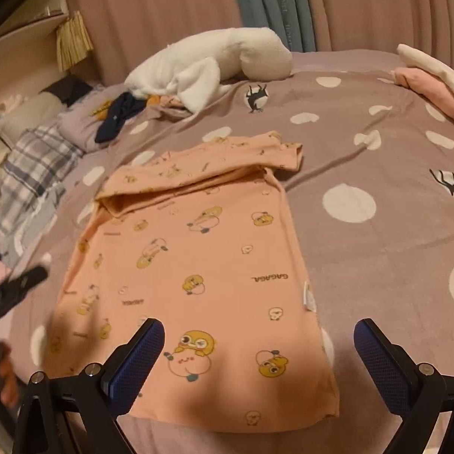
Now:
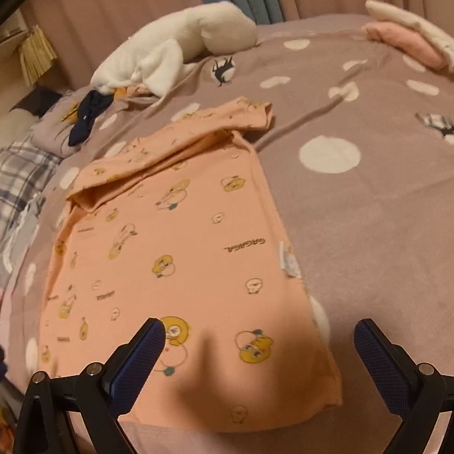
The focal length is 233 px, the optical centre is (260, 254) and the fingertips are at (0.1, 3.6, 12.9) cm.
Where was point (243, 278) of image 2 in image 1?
[266, 306]
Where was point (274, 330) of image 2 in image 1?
[290, 352]
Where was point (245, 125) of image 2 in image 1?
[278, 165]
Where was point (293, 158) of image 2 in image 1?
[317, 203]
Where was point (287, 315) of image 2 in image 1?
[302, 341]
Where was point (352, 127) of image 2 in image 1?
[372, 178]
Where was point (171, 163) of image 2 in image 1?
[204, 187]
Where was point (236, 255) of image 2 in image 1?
[262, 285]
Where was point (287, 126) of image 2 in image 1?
[315, 170]
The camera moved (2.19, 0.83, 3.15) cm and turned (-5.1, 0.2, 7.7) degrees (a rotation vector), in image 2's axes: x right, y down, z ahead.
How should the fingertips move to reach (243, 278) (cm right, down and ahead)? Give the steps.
In image 1: (266, 306)
Lens distortion: small
With the camera's turn undone = (266, 306) rotated by (5.1, -0.2, -7.7) degrees = (271, 283)
Disparity in x = 271 - 243 = 28 px
Pixels from centre = 271 - 260 = 11 px
Depth = (focal length · move right - pixels from centre · move ahead) / disparity = (233 · 2.19 - 11 · 3.15) / 28 = (510.27 - 34.65) / 28 = 475.62 / 28 = 17.0 cm
Right of the camera = (x - centre x) · depth / focal length = (243 - 260) · 17.0 / 233 = -1.2 cm
Down from the camera = (y - centre y) · depth / focal length = (278 - 254) · 17.0 / 233 = 1.8 cm
Offset = (right, down, depth) - fingertips = (-1.2, 1.8, 17.0) - (0.1, 3.6, 12.9) = (-1.3, -1.8, 4.1) cm
Between the fingers? no
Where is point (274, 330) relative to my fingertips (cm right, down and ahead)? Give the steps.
In image 1: (290, 352)
Lens distortion: too large to triangulate
Depth by eye ≈ 14.2 cm
Right of the camera ≈ 0.9 cm
Down from the camera ≈ 4.8 cm
Offset = (right, down, depth) - fingertips = (0.9, 4.8, 14.2) - (0.1, 3.6, 12.9) = (0.8, 1.2, 1.3) cm
Between the fingers? maybe
